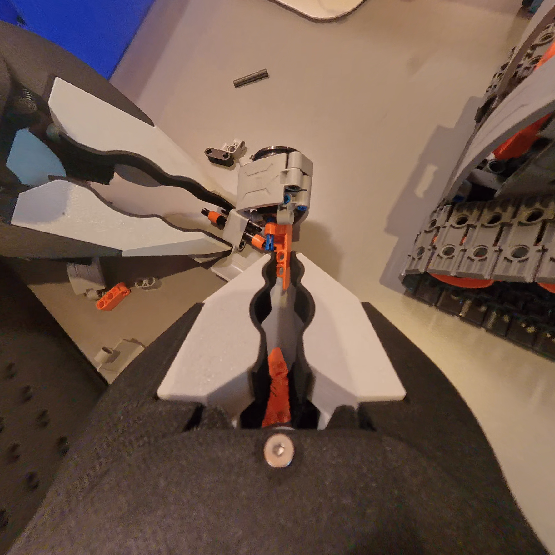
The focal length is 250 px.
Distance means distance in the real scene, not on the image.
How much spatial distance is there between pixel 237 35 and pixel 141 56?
0.10 meters

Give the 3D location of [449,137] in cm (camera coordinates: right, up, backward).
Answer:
(12.0, 9.8, -17.4)

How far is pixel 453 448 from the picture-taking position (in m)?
0.05

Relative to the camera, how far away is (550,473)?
0.12 meters

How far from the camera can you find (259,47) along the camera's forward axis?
0.767 feet

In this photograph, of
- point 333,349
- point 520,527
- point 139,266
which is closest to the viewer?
point 520,527

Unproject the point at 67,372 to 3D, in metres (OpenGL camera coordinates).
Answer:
(-0.136, -0.062, -0.167)

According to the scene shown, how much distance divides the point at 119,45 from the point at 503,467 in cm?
45.0

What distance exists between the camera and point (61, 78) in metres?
0.11

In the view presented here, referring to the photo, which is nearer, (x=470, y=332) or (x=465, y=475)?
(x=465, y=475)

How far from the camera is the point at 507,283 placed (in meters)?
0.14

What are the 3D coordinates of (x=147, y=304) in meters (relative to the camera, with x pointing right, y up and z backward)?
(-0.094, -0.020, -0.184)

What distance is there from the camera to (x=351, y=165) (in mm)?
183

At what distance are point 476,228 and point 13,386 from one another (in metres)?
0.27

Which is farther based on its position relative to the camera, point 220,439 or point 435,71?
point 435,71

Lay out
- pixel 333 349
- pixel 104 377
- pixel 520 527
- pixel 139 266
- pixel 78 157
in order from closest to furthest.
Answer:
pixel 520 527
pixel 333 349
pixel 78 157
pixel 104 377
pixel 139 266

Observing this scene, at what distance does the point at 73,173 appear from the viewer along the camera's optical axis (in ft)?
0.47

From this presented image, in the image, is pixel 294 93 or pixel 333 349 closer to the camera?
pixel 333 349

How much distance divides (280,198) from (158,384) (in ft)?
0.29

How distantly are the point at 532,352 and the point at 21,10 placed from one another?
40.1 centimetres

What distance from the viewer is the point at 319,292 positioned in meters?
0.10

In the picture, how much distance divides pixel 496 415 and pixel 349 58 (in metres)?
0.27

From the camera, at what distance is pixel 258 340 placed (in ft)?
0.26
